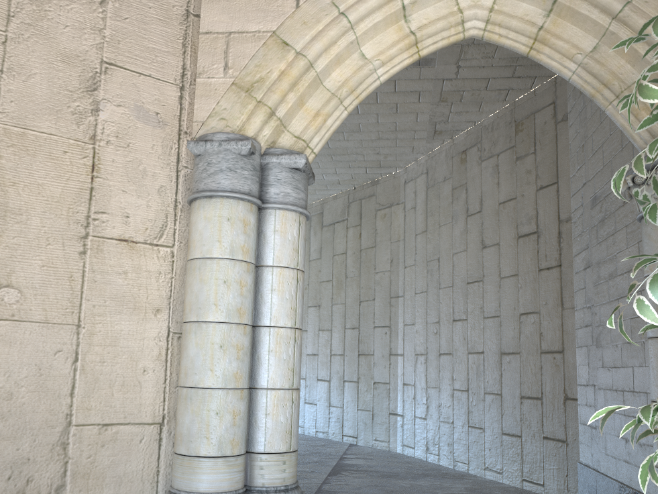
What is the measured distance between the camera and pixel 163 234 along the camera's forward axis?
234 cm

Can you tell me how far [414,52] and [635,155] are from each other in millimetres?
1658

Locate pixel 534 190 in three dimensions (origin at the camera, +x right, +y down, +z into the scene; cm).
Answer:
(173, -47, 503)

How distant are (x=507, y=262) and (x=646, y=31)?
10.5 ft

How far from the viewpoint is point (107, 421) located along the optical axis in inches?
82.9

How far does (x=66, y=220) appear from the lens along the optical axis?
213cm

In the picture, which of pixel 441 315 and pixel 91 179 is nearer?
pixel 91 179

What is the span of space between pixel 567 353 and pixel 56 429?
3.69m

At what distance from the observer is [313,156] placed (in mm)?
2496

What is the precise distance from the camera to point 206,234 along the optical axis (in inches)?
85.6

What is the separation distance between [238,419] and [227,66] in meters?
1.35

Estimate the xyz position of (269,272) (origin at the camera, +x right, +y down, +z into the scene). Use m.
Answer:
(-0.23, 0.10, 2.28)

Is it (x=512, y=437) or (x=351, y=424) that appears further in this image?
(x=351, y=424)

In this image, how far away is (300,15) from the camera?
7.80ft

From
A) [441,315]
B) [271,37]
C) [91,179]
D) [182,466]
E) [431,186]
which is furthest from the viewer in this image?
[431,186]

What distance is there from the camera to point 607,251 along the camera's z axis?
150 inches

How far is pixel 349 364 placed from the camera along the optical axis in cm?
759

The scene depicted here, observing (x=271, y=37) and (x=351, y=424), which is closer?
(x=271, y=37)

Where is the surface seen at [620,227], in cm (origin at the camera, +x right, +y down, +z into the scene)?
(175, -11, 358)

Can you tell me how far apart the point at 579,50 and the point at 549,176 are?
8.65ft

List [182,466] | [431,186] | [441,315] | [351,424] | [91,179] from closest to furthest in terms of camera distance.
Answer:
[182,466] → [91,179] → [441,315] → [431,186] → [351,424]

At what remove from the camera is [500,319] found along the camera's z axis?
5.25 metres

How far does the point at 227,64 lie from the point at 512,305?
142 inches
